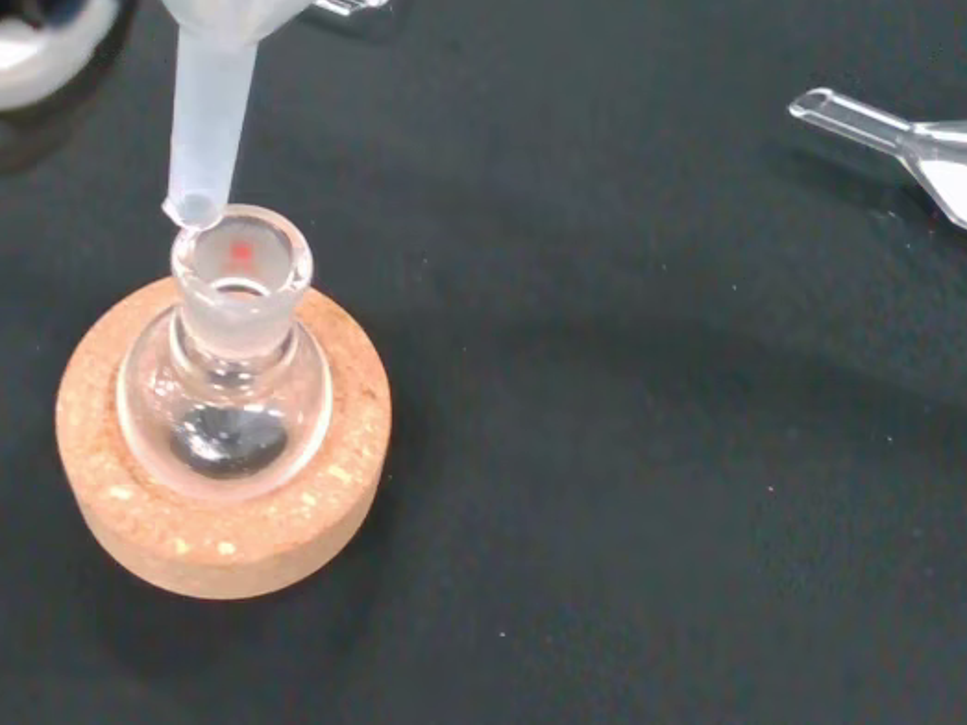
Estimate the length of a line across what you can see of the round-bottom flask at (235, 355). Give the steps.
Physical size ~ 4.4 cm
Edges: (155, 321), (329, 396)
Size in the image = sqrt((329 - 155)**2 + (396 - 321)**2) = 189 px
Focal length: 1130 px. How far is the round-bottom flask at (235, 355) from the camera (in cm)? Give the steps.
Distance from the camera = focal length * physical size / size in the image = 1130 * 4.4 / 189 = 26.3 cm
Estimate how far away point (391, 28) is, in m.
0.37
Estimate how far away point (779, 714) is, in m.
0.28
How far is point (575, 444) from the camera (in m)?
0.31
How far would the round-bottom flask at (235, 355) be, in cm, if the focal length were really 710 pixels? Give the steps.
Distance from the camera = focal length * physical size / size in the image = 710 * 4.4 / 189 = 16.5 cm
